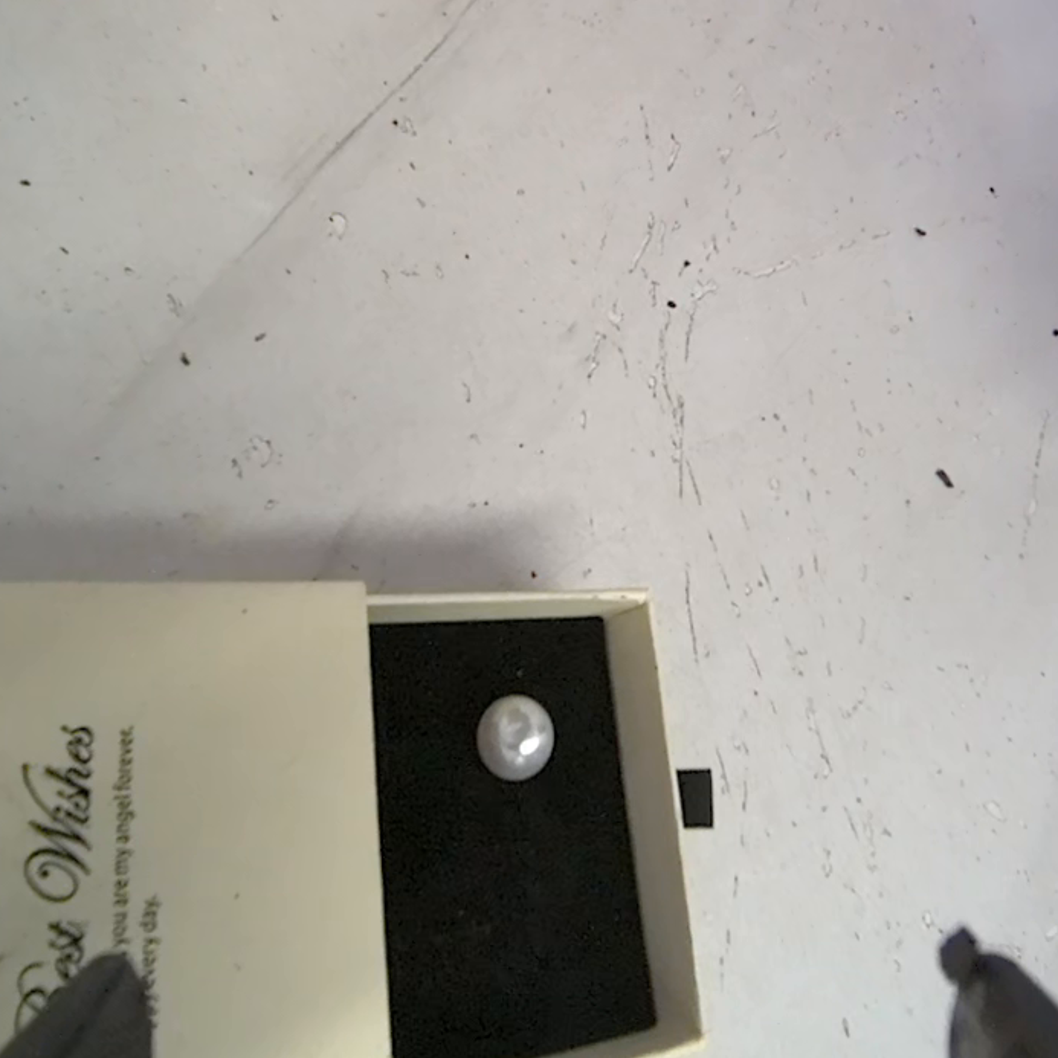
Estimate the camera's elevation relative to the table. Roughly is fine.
Around 20 cm
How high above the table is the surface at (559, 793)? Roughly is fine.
Around 2 cm
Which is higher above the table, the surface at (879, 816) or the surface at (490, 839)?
The surface at (490, 839)
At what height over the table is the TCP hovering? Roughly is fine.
Around 11 cm
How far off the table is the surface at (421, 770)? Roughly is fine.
Around 2 cm
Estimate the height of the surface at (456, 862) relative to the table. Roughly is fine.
Around 2 cm
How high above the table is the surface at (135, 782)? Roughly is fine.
Around 4 cm
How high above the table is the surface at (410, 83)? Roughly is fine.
Around 0 cm
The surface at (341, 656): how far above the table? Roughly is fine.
Around 4 cm
